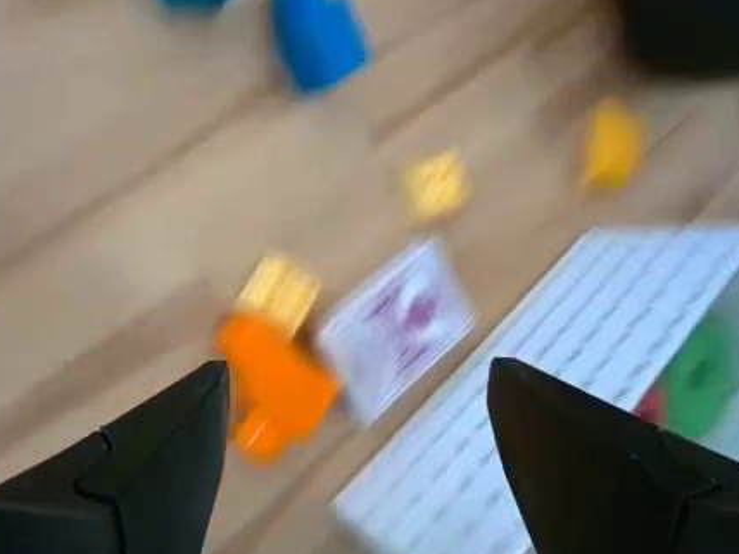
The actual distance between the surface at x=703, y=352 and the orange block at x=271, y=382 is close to 29.2 cm.
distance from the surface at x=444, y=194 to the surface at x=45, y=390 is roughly 24.4 cm
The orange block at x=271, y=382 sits 27.7 cm from the camera.
